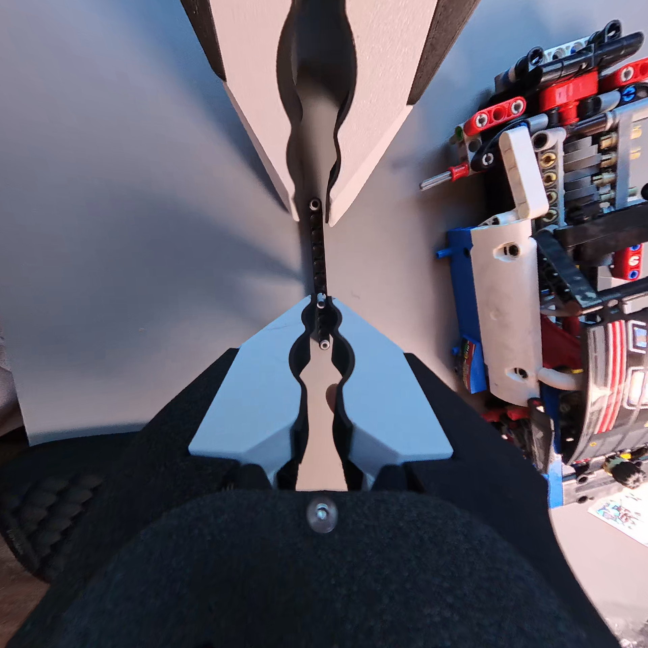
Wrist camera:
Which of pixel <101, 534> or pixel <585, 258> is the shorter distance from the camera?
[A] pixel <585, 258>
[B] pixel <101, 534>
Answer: B
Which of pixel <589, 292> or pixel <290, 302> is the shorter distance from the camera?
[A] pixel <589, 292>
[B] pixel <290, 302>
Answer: A
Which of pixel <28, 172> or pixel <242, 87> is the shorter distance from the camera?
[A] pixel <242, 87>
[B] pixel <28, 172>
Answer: A
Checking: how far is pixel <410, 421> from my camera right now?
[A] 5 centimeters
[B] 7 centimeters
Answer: B
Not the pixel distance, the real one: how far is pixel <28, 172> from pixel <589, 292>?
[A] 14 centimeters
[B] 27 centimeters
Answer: B
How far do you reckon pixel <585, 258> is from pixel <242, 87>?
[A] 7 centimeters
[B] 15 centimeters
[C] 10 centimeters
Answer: B
